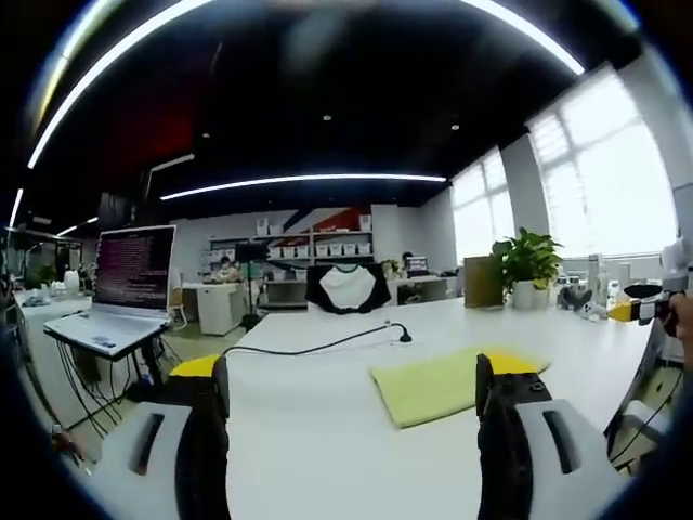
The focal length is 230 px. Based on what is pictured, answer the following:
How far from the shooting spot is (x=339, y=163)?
145.82 inches

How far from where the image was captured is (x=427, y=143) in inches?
122.69

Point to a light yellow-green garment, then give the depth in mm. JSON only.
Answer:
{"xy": [439, 387], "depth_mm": 353}

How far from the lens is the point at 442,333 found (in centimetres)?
68.8

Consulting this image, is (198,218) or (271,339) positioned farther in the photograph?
(198,218)

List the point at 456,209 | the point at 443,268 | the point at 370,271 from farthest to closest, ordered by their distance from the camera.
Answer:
the point at 443,268, the point at 456,209, the point at 370,271

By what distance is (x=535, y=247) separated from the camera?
774 mm

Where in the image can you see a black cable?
(325, 346)

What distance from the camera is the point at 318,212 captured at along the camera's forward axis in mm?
5520

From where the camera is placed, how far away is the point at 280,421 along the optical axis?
0.27 m

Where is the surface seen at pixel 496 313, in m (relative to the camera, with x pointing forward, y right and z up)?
(0.825, 0.613, -0.244)

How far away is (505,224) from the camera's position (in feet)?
9.32

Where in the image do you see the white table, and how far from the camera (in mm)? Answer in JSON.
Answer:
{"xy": [325, 433], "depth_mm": 249}

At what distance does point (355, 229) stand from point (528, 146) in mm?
4205

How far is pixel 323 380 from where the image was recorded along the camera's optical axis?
424 mm

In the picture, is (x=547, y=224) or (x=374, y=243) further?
(x=374, y=243)

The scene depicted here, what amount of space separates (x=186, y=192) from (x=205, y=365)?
15.945 feet

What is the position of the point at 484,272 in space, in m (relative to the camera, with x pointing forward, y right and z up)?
(1.003, 0.647, -0.077)

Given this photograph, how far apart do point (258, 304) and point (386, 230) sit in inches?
136.49

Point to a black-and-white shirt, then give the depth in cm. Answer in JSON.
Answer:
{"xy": [347, 287], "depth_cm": 129.6}

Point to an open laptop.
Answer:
(129, 284)

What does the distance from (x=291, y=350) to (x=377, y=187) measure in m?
5.06
